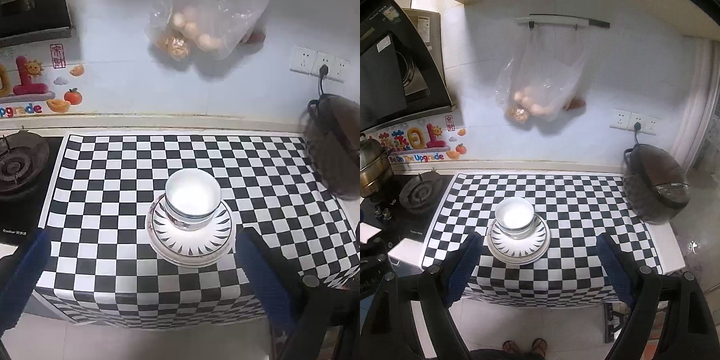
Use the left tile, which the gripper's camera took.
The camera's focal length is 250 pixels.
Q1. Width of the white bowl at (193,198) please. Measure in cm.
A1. The true width of the white bowl at (193,198) is 11.2 centimetres.

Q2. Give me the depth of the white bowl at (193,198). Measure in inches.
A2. Along the camera's viewing axis, the white bowl at (193,198) is 18.8 inches out.

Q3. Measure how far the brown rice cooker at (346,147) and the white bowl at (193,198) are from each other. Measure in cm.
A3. distance from the brown rice cooker at (346,147) to the white bowl at (193,198) is roughly 46.3 centimetres

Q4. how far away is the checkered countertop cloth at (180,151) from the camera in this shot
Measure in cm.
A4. The estimated depth of the checkered countertop cloth at (180,151) from the camera is 74.6 centimetres.

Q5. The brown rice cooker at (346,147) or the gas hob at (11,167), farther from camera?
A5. As for the brown rice cooker at (346,147) and the gas hob at (11,167), the farther away is the gas hob.

